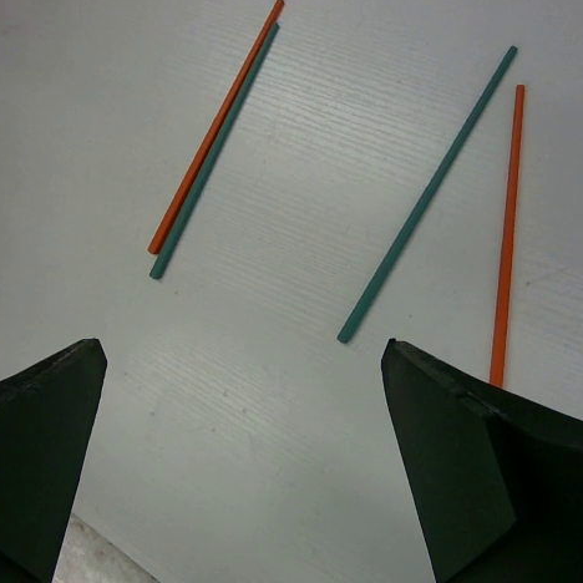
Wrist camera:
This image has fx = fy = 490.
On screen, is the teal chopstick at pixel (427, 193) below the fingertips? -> No.
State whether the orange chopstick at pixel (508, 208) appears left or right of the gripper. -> Right.
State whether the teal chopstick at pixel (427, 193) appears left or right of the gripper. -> Right.
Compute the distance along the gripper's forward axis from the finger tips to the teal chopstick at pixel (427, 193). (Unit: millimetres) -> About 138 mm.
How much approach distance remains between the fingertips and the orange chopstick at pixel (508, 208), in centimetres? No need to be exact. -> About 12 cm.
